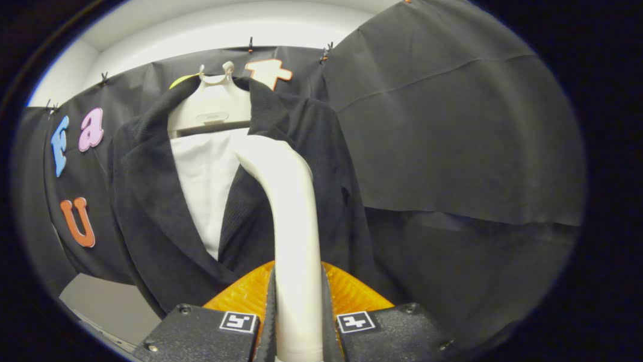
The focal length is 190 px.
Input: Do you think the dark jacket at (152, 219) or the white panel at (206, 189) is closer to the camera? Use a full sentence.
Output: Between the dark jacket at (152, 219) and the white panel at (206, 189), the one that comes first in depth is the dark jacket.
Input: So how far is the white panel at (206, 189) from the dark jacket at (152, 219)? Answer in cm. Use a full sentence.
Output: The white panel at (206, 189) and the dark jacket at (152, 219) sit about 8.6 cm from each other.
Input: How far is point (178, 132) from where the picture was taken? Answer in cm. Use a full sentence.
Output: The scene depth at point (178, 132) is 21.2 cm.
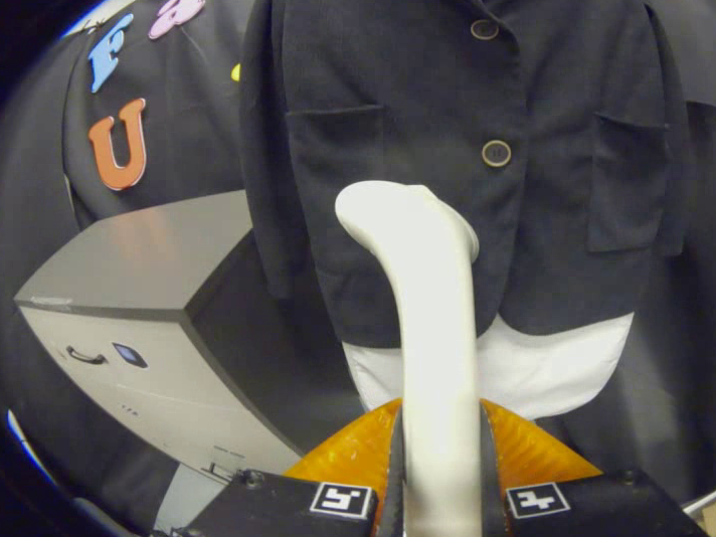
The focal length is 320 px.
Input: Do you think the dark buttoned jacket at (460, 128) or the white shirt at (540, 369) is closer to the camera? Use a full sentence.
Output: Between the dark buttoned jacket at (460, 128) and the white shirt at (540, 369), the one that comes first in depth is the dark buttoned jacket.
Input: So how far is the dark buttoned jacket at (460, 128) from the white shirt at (540, 369)? Answer in cm. Use a full sentence.
Output: The dark buttoned jacket at (460, 128) and the white shirt at (540, 369) sit about 28.1 cm from each other.
Input: How far is point (608, 450) from where the picture was taken? Answer in cm. Use a full sentence.
Output: The scene depth at point (608, 450) is 62.5 cm.
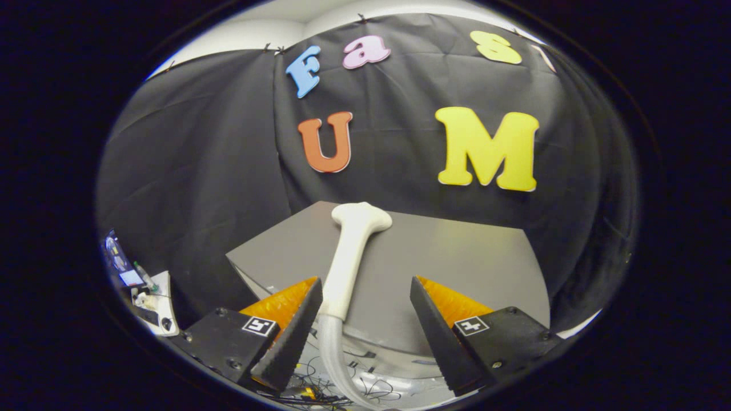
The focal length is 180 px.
Input: Do you think point (369, 315) or the grey table at (457, 257) is closer to the camera? Use a full sentence.
Output: Between point (369, 315) and the grey table at (457, 257), the one that comes first in depth is point (369, 315).
Input: So how far is point (314, 242) from the grey table at (457, 257)? Answer in cm. Use a full sentence.
Output: Point (314, 242) and the grey table at (457, 257) sit about 26.3 cm from each other.
Input: How far is point (232, 113) from where the picture was taken? Answer in cm. Use a full sentence.
Output: The scene depth at point (232, 113) is 58.9 cm.
